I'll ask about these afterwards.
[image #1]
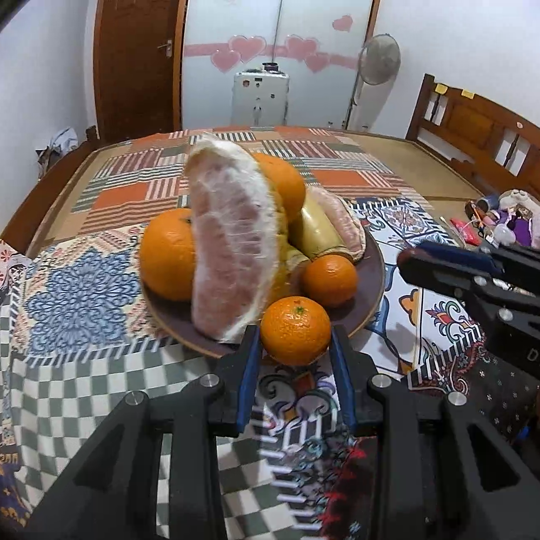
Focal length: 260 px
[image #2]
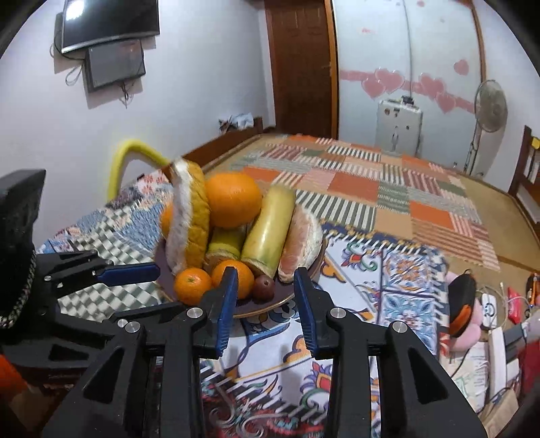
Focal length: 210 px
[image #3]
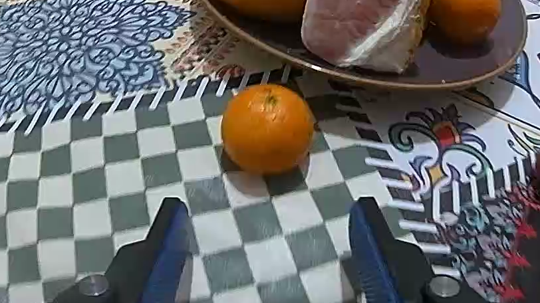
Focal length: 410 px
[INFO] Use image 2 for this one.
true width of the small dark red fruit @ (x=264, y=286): 18 mm
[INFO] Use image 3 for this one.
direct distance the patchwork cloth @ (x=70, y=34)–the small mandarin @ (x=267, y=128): 138 mm
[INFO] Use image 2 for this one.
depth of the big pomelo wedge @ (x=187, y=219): 165 mm
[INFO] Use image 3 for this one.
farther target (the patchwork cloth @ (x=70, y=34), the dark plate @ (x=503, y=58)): The patchwork cloth
